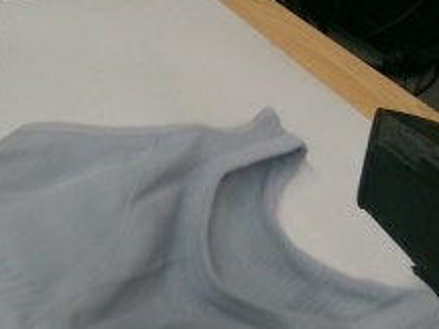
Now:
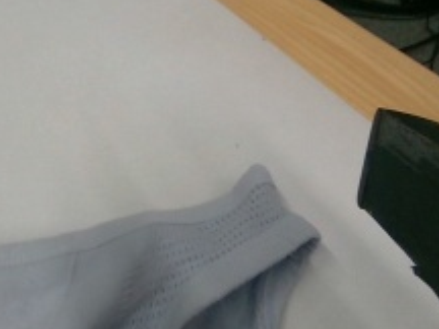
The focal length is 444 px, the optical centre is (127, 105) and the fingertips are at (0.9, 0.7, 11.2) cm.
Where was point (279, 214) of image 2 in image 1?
[279, 132]
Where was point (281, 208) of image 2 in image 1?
[281, 129]
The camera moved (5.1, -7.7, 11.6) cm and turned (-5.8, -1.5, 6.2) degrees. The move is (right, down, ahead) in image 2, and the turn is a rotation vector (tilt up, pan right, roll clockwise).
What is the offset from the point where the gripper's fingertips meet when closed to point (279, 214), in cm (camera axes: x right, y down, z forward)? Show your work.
In image 1: (279, 132)
Lens distortion: small
With the camera's turn undone = (279, 132) rotated by (5.8, 1.5, -6.2) degrees = (292, 70)
Parallax in y = 70 − 214 = -144 px
Pixels from centre = 70 − 105 = -35 px
Depth = (focal length × move down − pixels from centre × move ahead) ÷ parallax = (444 × (-7.7) − (-35) × 11.6) ÷ (-144) = (-3418.8 − (-406)) ÷ (-144) = -3012.8 ÷ (-144) = 20.9 cm
Right of the camera = (x − centre x) × depth ÷ focal length = (279 − 127) × 20.9 ÷ 444 = 7.2 cm
Down from the camera = (y − centre y) × depth ÷ focal length = (214 − 105) × 20.9 ÷ 444 = 5.1 cm
From the fingertips = (right, down, depth) − fingertips = (7.2, 5.1, 20.9) − (0.9, 0.7, 11.2) = (6.3, 4.4, 9.7) cm
Between the fingers? no
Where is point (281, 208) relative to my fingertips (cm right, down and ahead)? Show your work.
In image 1: (281, 129)
Lens distortion: small
With the camera's turn undone = (281, 129) rotated by (5.8, 1.5, -6.2) degrees = (294, 67)
Parallax in y = 67 − 208 = -141 px
Pixels from centre = 67 − 105 = -38 px
Depth = (focal length × move down − pixels from centre × move ahead) ÷ parallax = (444 × (-7.7) − (-38) × 11.6) ÷ (-141) = (-3418.8 − (-440.8)) ÷ (-141) = -2978 ÷ (-141) = 21.1 cm
Right of the camera = (x − centre x) × depth ÷ focal length = (281 − 127) × 21.1 ÷ 444 = 7.3 cm
Down from the camera = (y − centre y) × depth ÷ focal length = (208 − 105) × 21.1 ÷ 444 = 4.9 cm
From the fingertips = (right, down, depth) − fingertips = (7.3, 4.9, 21.1) − (0.9, 0.7, 11.2) = (6.4, 4.2, 9.9) cm
Between the fingers? no
